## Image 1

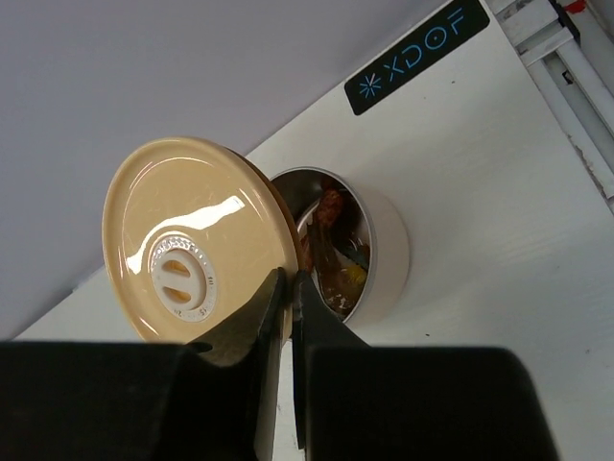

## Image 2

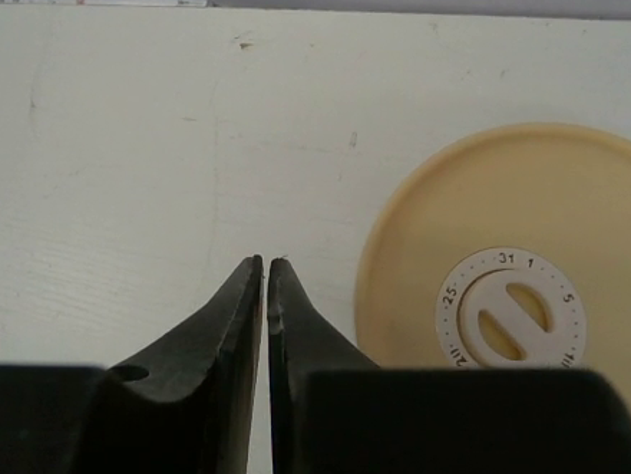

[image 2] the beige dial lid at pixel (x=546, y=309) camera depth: 6 inches
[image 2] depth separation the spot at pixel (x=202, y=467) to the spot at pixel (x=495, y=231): 4 inches
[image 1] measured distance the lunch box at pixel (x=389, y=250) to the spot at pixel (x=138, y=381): 8 inches
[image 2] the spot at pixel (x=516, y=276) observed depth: 6 inches
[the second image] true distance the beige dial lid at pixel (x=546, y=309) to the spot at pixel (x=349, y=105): 6 inches
